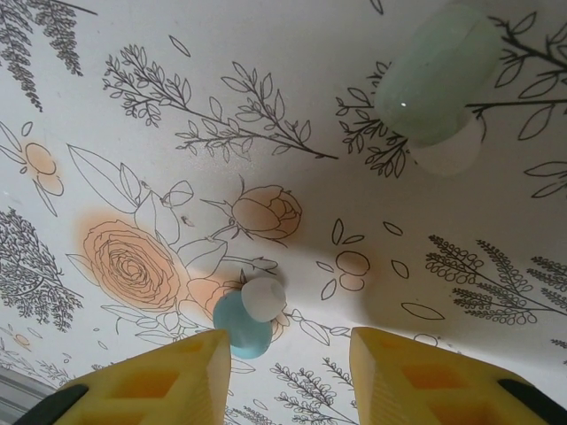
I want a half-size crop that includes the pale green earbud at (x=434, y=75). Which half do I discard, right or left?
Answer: left
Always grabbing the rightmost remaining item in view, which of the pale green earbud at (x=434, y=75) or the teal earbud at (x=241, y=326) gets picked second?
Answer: the teal earbud
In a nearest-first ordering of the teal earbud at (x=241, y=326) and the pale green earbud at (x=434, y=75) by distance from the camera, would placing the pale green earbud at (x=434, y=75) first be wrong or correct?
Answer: correct
